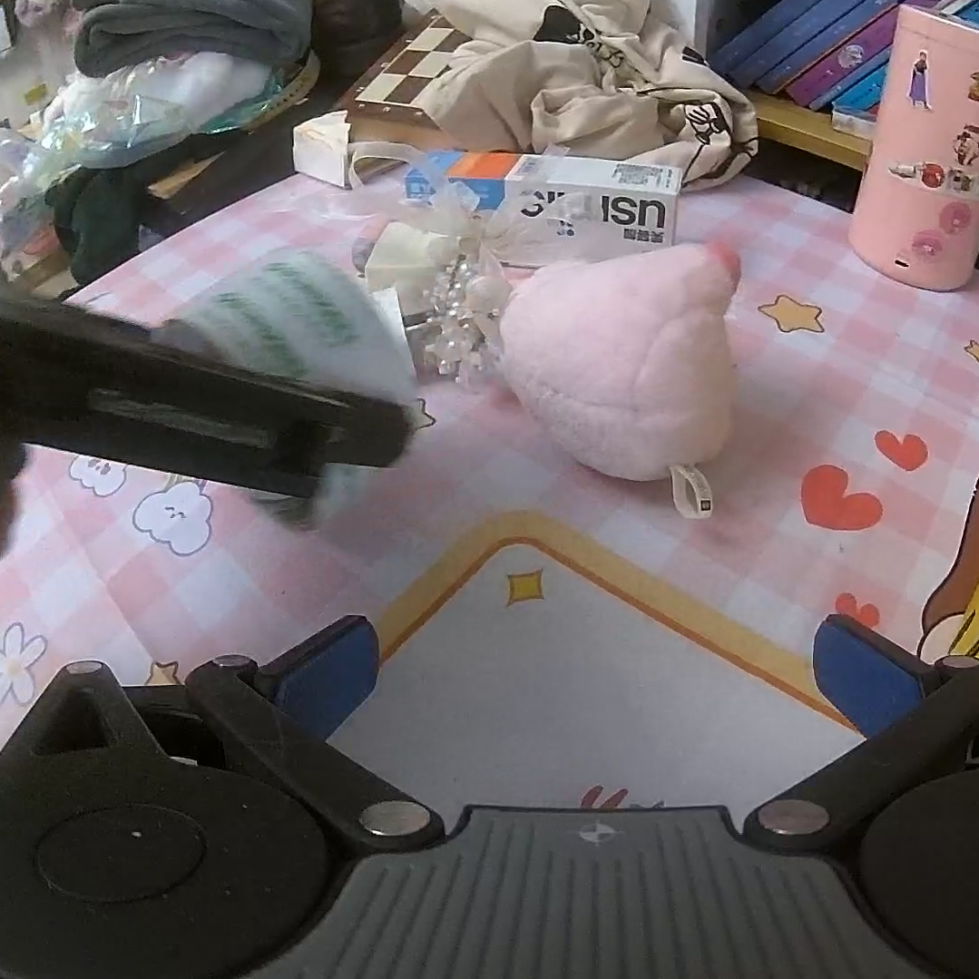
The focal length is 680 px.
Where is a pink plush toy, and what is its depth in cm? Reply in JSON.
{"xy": [625, 374], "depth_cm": 20.9}
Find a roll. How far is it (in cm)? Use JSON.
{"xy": [298, 319], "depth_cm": 16.8}
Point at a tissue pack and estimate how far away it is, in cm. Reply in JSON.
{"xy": [326, 147], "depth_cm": 43.4}
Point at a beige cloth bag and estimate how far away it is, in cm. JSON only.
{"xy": [580, 56], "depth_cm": 40.2}
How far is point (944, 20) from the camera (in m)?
0.263
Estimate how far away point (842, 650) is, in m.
0.123
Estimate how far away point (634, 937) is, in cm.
4.2
